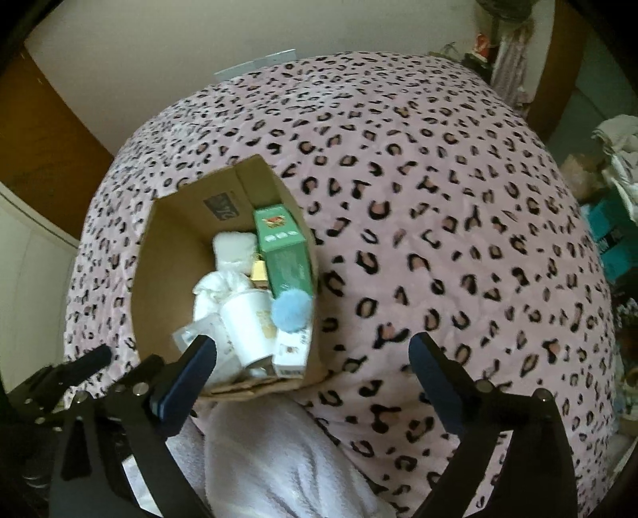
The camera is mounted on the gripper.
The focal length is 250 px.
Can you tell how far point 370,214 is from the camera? Roughly 0.365 meters
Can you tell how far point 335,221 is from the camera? Roughly 0.370 meters
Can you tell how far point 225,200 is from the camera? Roughly 0.274 meters
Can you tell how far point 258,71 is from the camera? Roughly 0.650 meters
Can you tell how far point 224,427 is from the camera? Roughly 0.250 meters
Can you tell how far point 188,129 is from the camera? Roughly 0.565 meters
